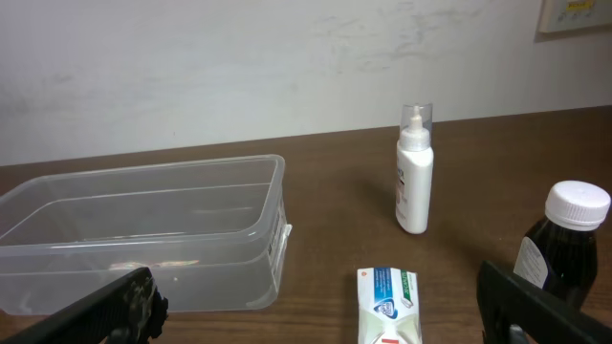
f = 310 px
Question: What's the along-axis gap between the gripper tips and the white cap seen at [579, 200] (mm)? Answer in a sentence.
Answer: The forward offset of the white cap seen at [579, 200] from the gripper's fingertips along the gripper's pointing direction is 96 millimeters.

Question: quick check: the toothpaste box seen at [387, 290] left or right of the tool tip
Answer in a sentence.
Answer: To reach the toothpaste box seen at [387, 290], the hand has to go right.

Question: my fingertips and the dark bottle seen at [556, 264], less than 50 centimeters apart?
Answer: yep

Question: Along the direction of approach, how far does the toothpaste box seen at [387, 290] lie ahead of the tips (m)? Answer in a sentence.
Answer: For the fingertips to be even with the toothpaste box seen at [387, 290], the arm must advance 0.114 meters.

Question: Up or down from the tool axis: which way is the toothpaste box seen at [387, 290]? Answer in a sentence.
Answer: In the gripper frame, the vertical direction toward the toothpaste box seen at [387, 290] is down.

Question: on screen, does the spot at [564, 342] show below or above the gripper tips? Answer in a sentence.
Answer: The spot at [564, 342] appears below the gripper tips in the photo.

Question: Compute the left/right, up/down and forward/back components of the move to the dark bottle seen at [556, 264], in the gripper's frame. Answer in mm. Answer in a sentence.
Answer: The fingertips will meet the dark bottle seen at [556, 264] after a gripper-frame move of 174 millimeters to the right, 75 millimeters down and 95 millimeters forward.

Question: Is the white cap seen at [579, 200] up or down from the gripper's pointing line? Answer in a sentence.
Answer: In the gripper frame, the vertical direction toward the white cap seen at [579, 200] is down.

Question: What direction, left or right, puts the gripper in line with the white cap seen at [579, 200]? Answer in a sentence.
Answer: The side of the gripper that the white cap seen at [579, 200] is on is the right.

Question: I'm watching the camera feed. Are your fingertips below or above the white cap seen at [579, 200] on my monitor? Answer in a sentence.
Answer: In the camera image, the fingertips are below the white cap seen at [579, 200].

